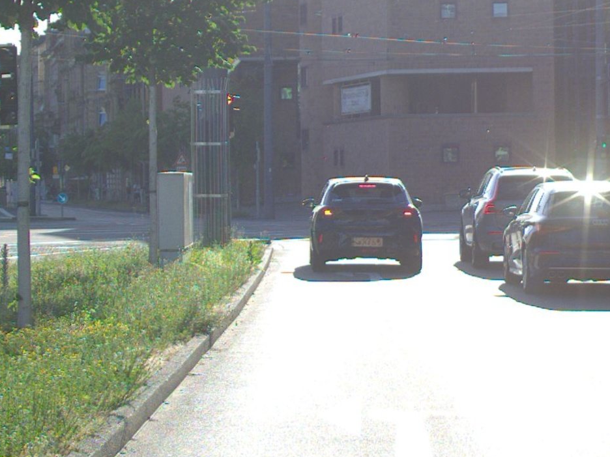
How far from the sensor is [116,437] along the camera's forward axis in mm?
11825

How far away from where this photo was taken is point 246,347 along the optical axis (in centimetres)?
1919

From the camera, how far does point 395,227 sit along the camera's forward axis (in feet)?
111

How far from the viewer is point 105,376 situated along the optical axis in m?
13.9

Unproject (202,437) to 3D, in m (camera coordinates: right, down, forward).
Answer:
(-0.58, 1.17, 12.63)

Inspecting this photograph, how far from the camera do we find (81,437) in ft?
37.6

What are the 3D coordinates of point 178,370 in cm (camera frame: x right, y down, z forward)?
(-89, 100, 1585)

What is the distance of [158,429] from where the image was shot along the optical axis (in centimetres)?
1297

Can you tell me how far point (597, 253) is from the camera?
89.9 feet

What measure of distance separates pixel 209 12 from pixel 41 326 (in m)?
11.7

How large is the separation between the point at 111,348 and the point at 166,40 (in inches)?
500

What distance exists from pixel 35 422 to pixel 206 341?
23.5 feet

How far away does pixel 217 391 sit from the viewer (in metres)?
15.4

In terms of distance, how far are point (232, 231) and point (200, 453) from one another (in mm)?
27188

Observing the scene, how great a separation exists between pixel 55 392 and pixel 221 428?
99cm

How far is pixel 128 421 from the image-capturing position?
12.3m

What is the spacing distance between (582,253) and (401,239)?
23.3 ft

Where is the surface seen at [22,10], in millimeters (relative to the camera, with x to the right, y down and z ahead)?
(-2175, -1669, 17313)
